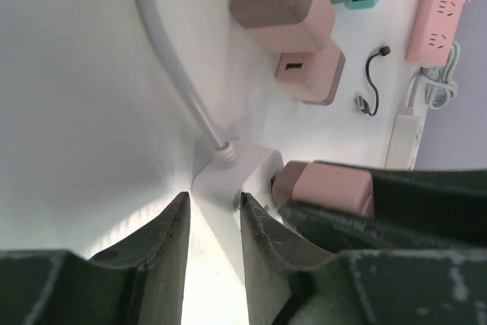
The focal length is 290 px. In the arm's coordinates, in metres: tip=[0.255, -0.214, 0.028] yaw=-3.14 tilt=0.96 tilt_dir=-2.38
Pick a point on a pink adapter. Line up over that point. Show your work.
Pink adapter: at (436, 23)
Spot straight below the gripper: (187, 187)
Gap right in the picture: about 0.401 m
Gap up in the picture: about 0.129 m
Picture right, in the arm's axes = (cos(yaw), sin(yaw)) = (cos(-3.14), sin(-3.14)) = (-1.000, -0.002)
Picture up, in the arm's axes = (-sin(yaw), cos(yaw)) = (0.002, -1.000)
Move = gap right * picture right + gap up * picture up = 0.401 * (-1.000, -0.002) + 0.129 * (0.002, -1.000) = (-0.401, -0.130) m
New position = tip + move = (0.255, -0.214) + (-0.401, -0.130) = (-0.146, -0.344) m
Length of the move = sqrt((-0.401)^2 + (-0.130)^2) = 0.422 m
Lined up already (within 0.02 m)? 0.422 >= 0.02, so no
